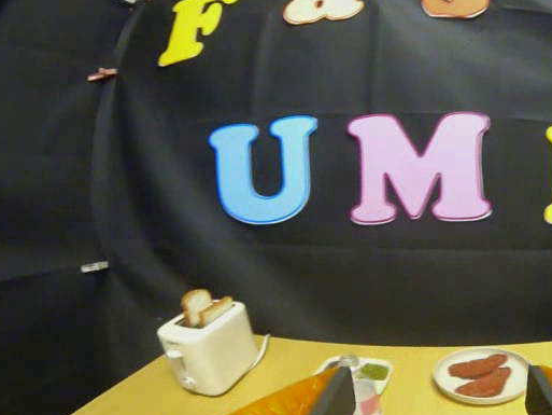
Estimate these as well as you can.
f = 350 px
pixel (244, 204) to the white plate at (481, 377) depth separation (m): 0.487
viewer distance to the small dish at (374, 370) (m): 0.635
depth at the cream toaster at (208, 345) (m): 0.651
